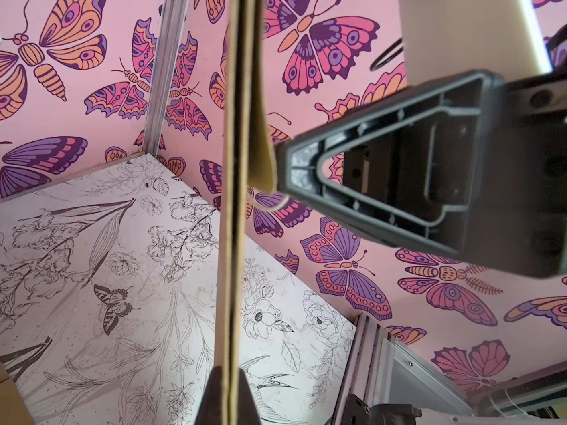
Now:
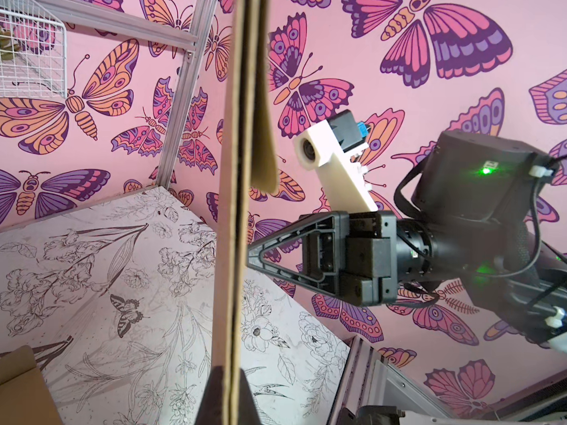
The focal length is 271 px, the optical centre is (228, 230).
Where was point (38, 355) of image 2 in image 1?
[10, 363]
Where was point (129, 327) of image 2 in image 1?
[117, 322]
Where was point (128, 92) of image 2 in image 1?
[100, 38]
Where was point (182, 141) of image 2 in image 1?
[169, 100]
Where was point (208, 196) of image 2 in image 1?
[202, 164]
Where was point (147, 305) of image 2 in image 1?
[136, 294]
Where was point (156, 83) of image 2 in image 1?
[134, 27]
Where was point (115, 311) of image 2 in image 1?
[100, 303]
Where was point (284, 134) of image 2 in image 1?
[289, 90]
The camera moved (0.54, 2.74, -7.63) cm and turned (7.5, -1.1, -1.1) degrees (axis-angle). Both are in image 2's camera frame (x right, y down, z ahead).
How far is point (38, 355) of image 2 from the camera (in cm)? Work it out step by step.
Match in image 1: (10, 363)
Lens distortion: small, but non-square pixels can throw off triangulation
Depth: about 42.9 cm
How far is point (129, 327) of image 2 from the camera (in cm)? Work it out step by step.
Match in image 1: (117, 322)
Lens distortion: small, but non-square pixels can throw off triangulation
Depth: about 51.4 cm
